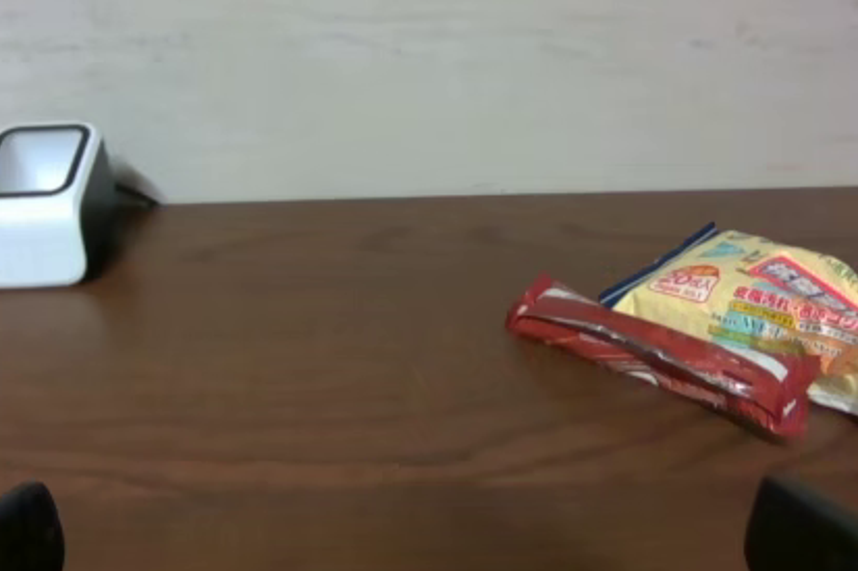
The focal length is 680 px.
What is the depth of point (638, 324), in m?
0.37
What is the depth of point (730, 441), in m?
0.33
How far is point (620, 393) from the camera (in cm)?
36.2
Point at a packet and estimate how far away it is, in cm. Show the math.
Position in the image: (748, 385)
Endpoints: (512, 309), (806, 399)
Size in pixels = √((806 − 512)² + (399 − 309)²) = 307 px
Actual size ≈ 16.0 cm
Distance from the camera = focal length × actual size / size in pixels = 680 × 16.0 / 307 = 35.4 cm
